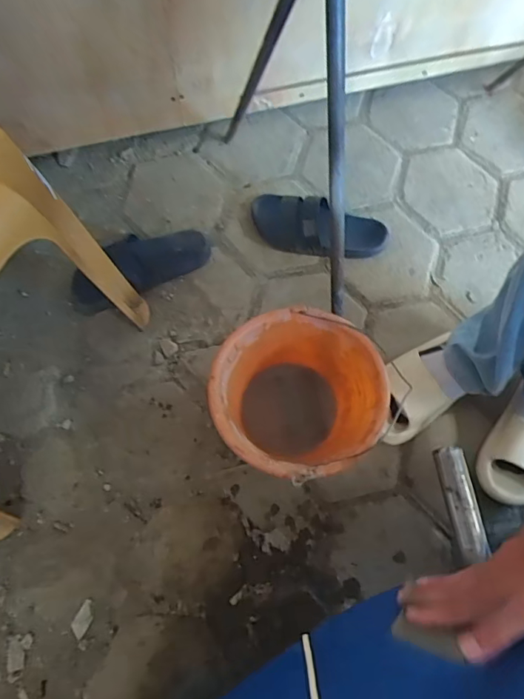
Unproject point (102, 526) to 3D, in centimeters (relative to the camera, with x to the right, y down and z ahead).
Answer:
(-24.6, 27.2, 77.0)

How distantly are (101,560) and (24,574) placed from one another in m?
0.112

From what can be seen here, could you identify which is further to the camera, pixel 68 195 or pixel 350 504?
pixel 68 195

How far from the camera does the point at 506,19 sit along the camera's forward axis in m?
0.940

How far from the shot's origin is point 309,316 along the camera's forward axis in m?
0.721

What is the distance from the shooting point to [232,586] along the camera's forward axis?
75.1 centimetres

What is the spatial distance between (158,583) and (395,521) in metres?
0.375

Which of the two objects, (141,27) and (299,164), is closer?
(141,27)

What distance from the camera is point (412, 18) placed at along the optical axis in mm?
877

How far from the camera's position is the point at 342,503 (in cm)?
79.4

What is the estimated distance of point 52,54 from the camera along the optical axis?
77.2 cm

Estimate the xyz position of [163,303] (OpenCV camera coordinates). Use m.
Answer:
(-0.174, -0.082, 0.887)

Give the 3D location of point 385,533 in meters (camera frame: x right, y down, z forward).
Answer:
(0.194, 0.288, 0.783)

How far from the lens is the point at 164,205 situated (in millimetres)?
939

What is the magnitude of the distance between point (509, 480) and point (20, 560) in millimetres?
753

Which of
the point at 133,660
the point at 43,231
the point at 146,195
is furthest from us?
the point at 146,195

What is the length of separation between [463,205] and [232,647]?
86.0 centimetres

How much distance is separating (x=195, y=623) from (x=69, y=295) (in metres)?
0.582

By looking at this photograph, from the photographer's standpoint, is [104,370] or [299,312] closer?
[299,312]

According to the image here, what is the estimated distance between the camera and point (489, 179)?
985mm

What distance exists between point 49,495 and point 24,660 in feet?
0.732

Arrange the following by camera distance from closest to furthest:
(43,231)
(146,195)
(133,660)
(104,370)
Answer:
(43,231) < (133,660) < (104,370) < (146,195)

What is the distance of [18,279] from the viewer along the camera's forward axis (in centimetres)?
88.9
